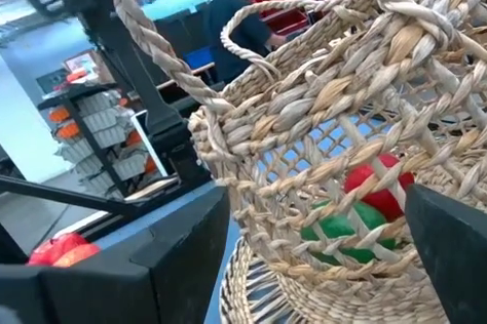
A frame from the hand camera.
lateral and vertical TCP move to the basket at (460, 84): 65 mm to the right, 28 mm up
